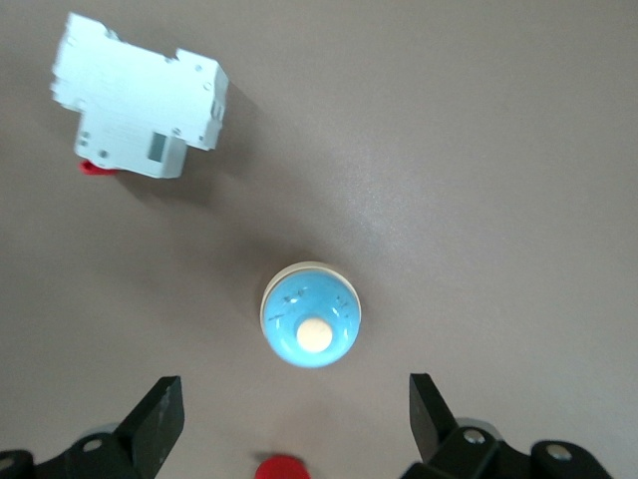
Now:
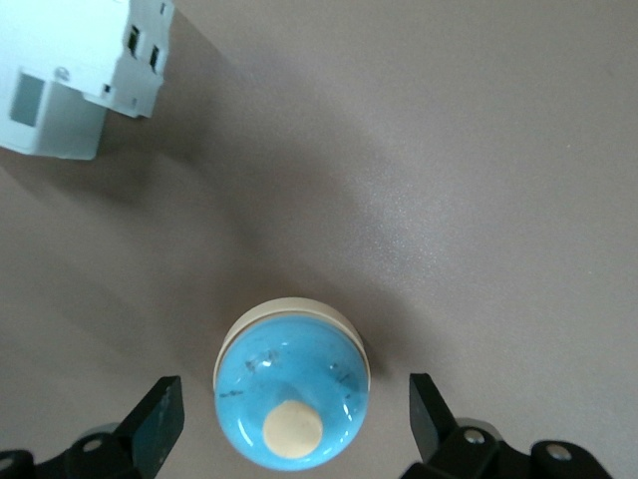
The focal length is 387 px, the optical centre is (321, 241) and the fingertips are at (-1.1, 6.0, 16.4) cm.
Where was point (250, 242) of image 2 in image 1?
[282, 226]
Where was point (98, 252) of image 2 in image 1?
[182, 236]
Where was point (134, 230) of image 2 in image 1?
[205, 220]
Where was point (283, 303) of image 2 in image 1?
[305, 264]
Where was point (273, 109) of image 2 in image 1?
[292, 141]
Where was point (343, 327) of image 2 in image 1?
[343, 278]
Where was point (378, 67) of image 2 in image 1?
[358, 111]
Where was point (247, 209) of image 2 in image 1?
[279, 205]
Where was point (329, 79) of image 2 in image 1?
[327, 120]
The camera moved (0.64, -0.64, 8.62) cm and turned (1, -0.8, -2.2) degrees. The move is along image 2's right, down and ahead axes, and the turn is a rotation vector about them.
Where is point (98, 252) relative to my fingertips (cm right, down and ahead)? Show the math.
Match in image 1: (182, 236)
Lens distortion: small
Without the rotation = (182, 236) rotated by (-1, 0.8, 2.2) degrees = (188, 238)
Parallax in x = 188 - 98 = 90 px
Pixels from centre = 188 - 321 = -133 px
Depth = (focal length * move right - pixels from centre * move ahead) / parallax = (387 * 0.64 - (-133) * 8.62) / 90 = (247.68 - (-1146.46)) / 90 = 1394.14 / 90 = 15.5 cm
Right of the camera = (x - centre x) * depth / focal length = (98 - 321) * 15.5 / 387 = -8.9 cm
Down from the camera = (y - centre y) * depth / focal length = (252 - 241) * 15.5 / 387 = 0.4 cm
From the fingertips = (right, down, depth) - fingertips = (-8.9, 0.4, 15.5) - (-1.1, 6.0, 16.4) = (-7.8, -5.6, -0.9) cm
Between the fingers? no
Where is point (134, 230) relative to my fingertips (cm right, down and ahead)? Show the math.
Match in image 1: (205, 220)
Lens distortion: small
Without the rotation = (205, 220) rotated by (-1, 0.8, 2.2) degrees = (212, 223)
Parallax in x = 212 - 134 = 78 px
Pixels from centre = 212 - 321 = -109 px
Depth = (focal length * move right - pixels from centre * move ahead) / parallax = (387 * 0.64 - (-109) * 8.62) / 78 = (247.68 - (-939.58)) / 78 = 1187.26 / 78 = 15.2 cm
Right of the camera = (x - centre x) * depth / focal length = (134 - 321) * 15.2 / 387 = -7.3 cm
Down from the camera = (y - centre y) * depth / focal length = (230 - 241) * 15.2 / 387 = -0.4 cm
From the fingertips = (right, down, depth) - fingertips = (-7.3, -0.4, 15.2) - (-1.1, 6.0, 16.4) = (-6.2, -6.4, -1.2) cm
Between the fingers? no
